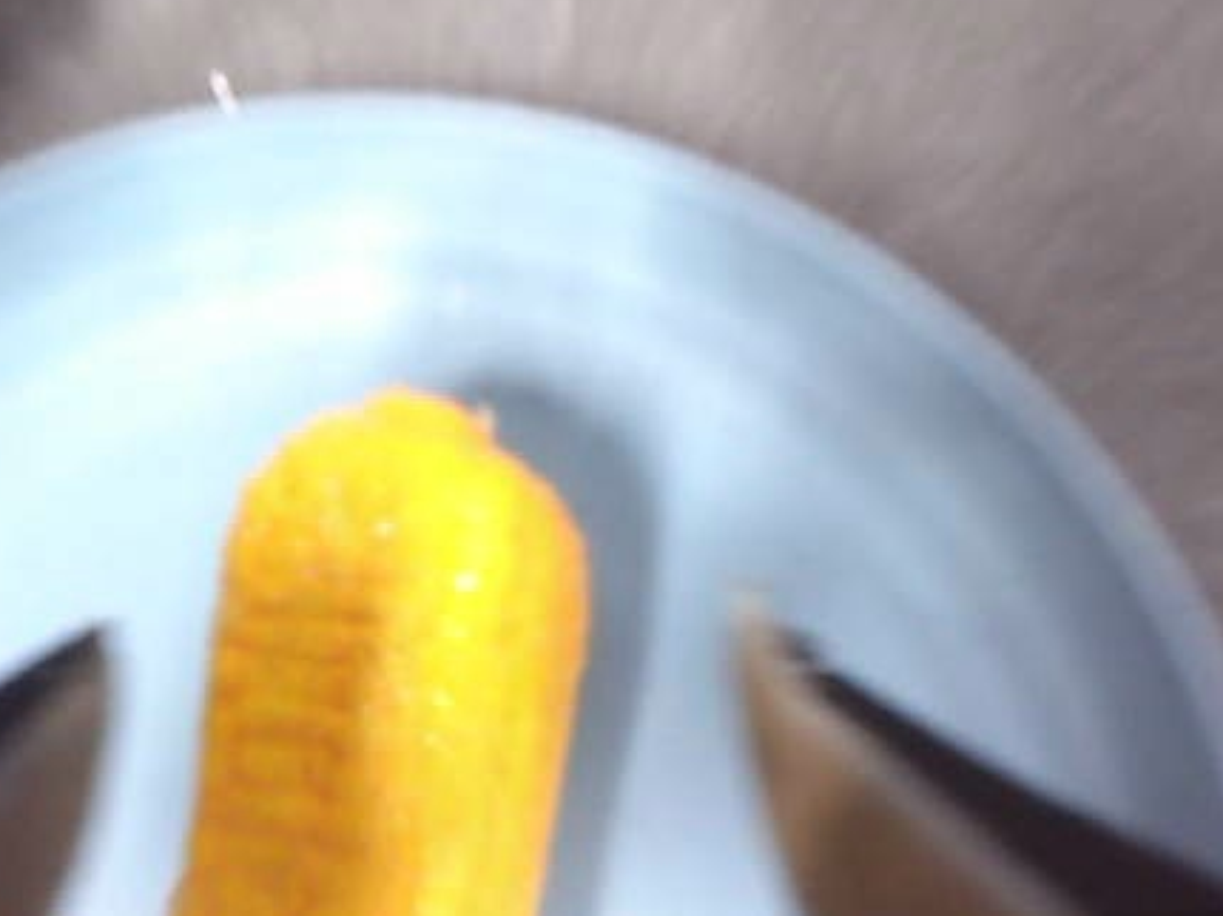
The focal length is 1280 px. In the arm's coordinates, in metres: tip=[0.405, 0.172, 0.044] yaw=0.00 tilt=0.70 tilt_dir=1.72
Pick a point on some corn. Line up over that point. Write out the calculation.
Corn: pixel (385, 780)
Going straight down, the gripper lands at: (431, 653)
Offset right in the image ≈ -0.003 m
Offset up in the image ≈ -0.013 m
Image right, in the arm's axes = (cos(yaw), sin(yaw)) = (cos(0.00), sin(0.00)) = (1.000, 0.000)
Image up, in the arm's axes = (-sin(yaw), cos(yaw)) = (0.000, 1.000)
Move = offset right × image right + offset up × image up = -0.003 × (1.000, 0.000) + (-0.013) × (0.000, 1.000) = (-0.003, -0.013) m
New position = tip + move = (0.405, 0.172) + (-0.003, -0.013) = (0.402, 0.159) m
Length of the move = √((-0.003)² + (-0.013)²) = 0.013 m
Lined up to begin with (within 0.02 m)? 0.013 < 0.02, so yes
